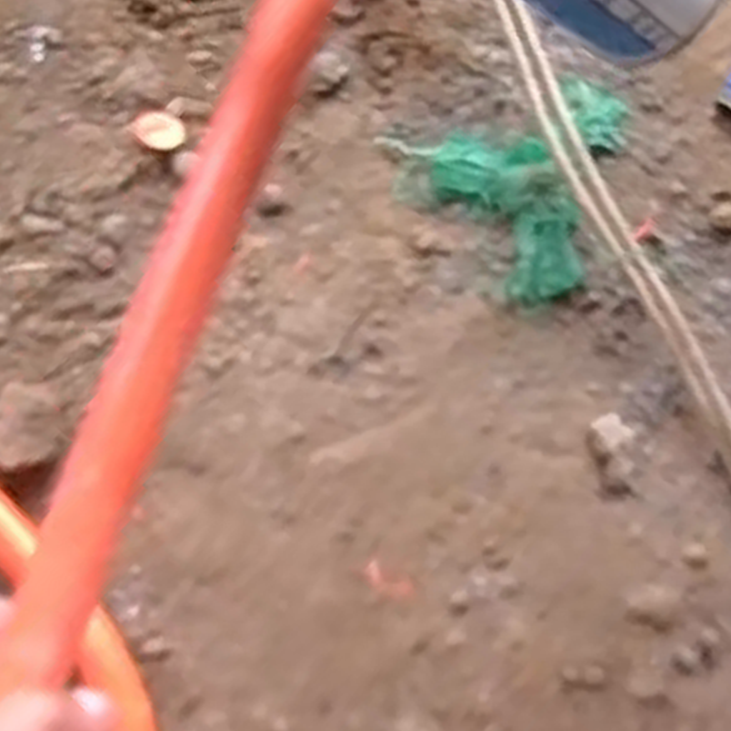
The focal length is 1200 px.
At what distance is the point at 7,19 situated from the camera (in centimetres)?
73.5

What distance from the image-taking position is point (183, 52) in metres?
0.74

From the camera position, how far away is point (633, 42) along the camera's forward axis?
0.51 meters

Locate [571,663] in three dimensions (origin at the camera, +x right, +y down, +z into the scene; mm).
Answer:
(110, 159, 661)

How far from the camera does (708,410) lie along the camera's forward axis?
2.276 feet

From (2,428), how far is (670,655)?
1.272 ft

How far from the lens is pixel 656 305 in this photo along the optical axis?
0.69 meters

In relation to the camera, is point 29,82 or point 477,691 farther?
point 29,82

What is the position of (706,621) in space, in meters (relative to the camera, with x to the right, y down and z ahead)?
(0.184, 0.138, 0.675)

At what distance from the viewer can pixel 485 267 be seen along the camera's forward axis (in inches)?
27.92

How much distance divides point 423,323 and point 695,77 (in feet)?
0.75

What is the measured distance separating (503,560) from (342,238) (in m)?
0.21

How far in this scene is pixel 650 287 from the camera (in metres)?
0.69

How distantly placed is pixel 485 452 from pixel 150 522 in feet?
0.64

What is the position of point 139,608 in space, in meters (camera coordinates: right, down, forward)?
(-0.128, 0.137, 0.676)

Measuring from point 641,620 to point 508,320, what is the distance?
0.18 metres

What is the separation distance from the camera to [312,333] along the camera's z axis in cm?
70.2

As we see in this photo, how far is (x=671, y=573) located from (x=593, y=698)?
0.08m

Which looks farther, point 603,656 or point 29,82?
point 29,82

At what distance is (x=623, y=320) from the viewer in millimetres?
710
